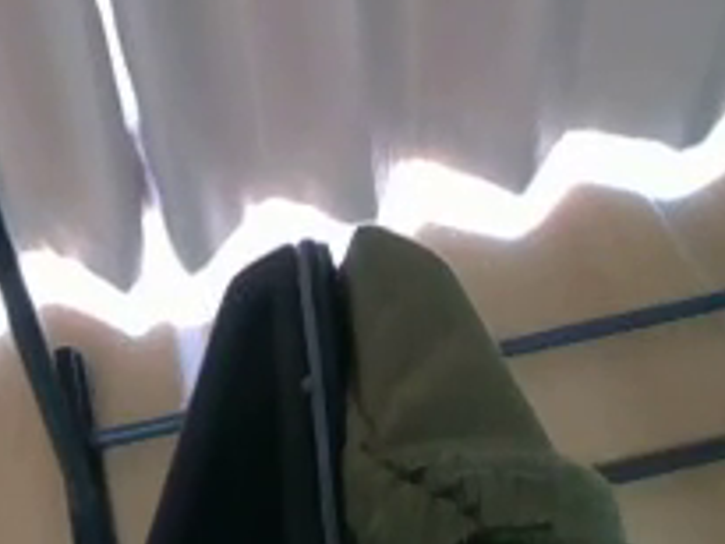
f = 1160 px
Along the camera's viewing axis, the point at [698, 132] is 125.6 centimetres out.
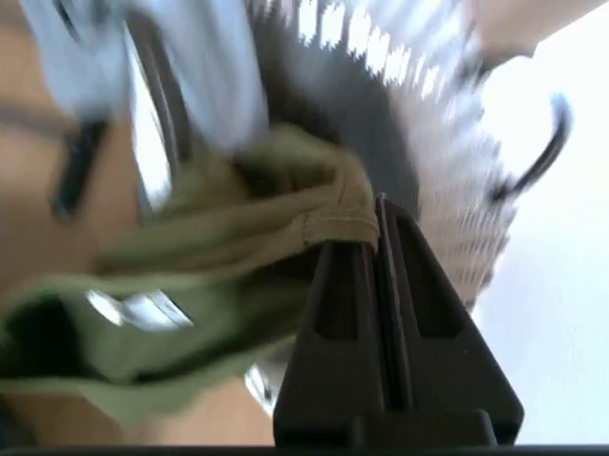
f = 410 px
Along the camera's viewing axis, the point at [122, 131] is 63.0 centimetres out.
